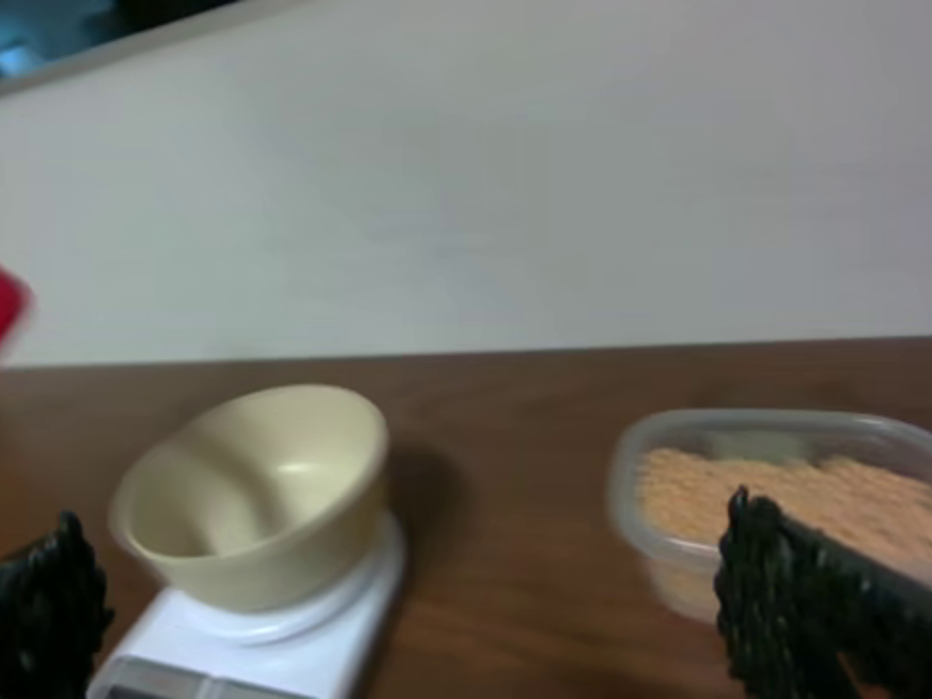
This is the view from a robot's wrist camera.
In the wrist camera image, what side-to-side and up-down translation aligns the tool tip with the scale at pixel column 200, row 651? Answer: Left: 115 mm, then down: 243 mm
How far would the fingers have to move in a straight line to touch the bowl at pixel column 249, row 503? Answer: ~373 mm
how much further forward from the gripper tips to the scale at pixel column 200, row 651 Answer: ~187 mm
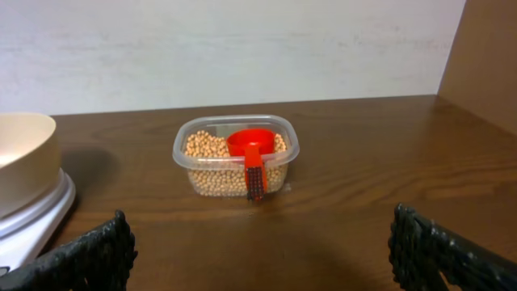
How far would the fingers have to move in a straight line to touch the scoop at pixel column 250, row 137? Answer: ~271 mm
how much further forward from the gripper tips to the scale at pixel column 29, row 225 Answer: ~145 mm
